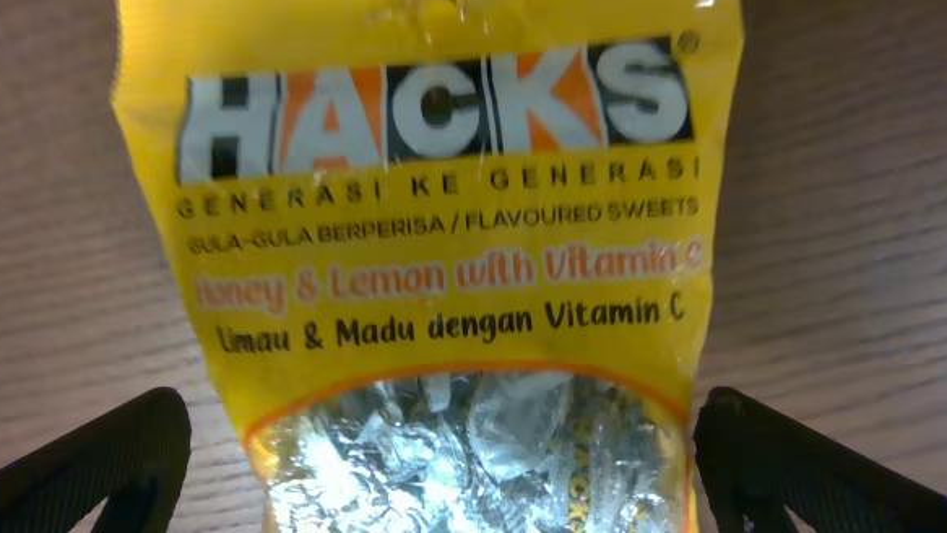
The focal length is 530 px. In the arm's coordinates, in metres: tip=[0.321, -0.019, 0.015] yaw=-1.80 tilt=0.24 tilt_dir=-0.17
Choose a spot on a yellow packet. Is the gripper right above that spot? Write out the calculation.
Yellow packet: at (423, 119)
Where the gripper would land: (437, 431)
Error right in the image ≈ -0.003 m
Error up in the image ≈ 0.055 m
Image right, in the arm's axes = (cos(yaw), sin(yaw)) = (cos(-1.80), sin(-1.80)) = (-0.227, -0.974)
Image up, in the arm's axes = (-sin(yaw), cos(yaw)) = (0.974, -0.227)
Move = error right · image right + error up · image up = -0.003 · (-0.227, -0.974) + 0.055 · (0.974, -0.227) = (0.054, -0.010) m
New position = tip + move = (0.321, -0.019) + (0.054, -0.010) = (0.375, -0.029) m
Distance to move = √(0.054² + (-0.010)²) = 0.055 m
Lined up (within 0.02 m)? 0.055 ≥ 0.02, so no
